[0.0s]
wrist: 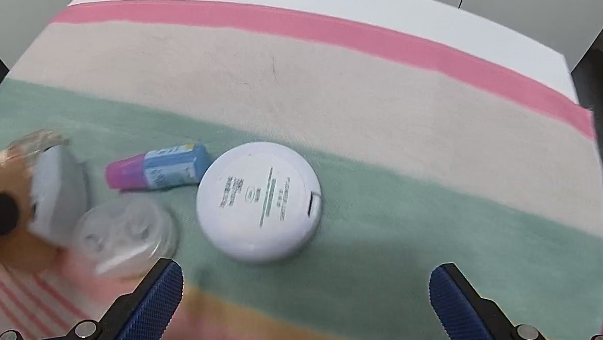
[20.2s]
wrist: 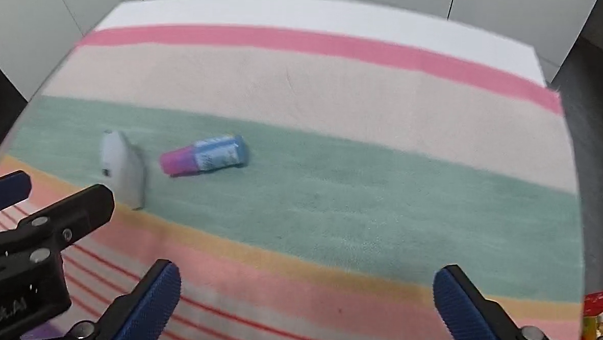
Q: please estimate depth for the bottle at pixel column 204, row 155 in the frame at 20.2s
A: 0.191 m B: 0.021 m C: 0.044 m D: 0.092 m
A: A
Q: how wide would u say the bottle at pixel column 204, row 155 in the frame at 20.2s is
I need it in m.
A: 0.021 m
